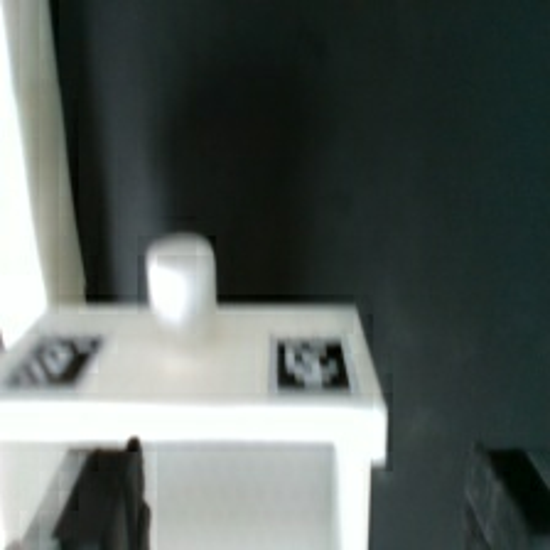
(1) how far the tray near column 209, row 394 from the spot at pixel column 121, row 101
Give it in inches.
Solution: 4.1 in.
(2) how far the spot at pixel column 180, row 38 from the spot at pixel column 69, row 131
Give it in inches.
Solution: 2.2 in.
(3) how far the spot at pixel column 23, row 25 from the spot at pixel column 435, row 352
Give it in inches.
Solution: 7.7 in.
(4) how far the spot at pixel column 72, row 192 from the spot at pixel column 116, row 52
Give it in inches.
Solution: 1.7 in.
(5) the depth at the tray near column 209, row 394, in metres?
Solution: 0.102 m.
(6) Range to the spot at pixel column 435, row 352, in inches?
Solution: 7.6 in.
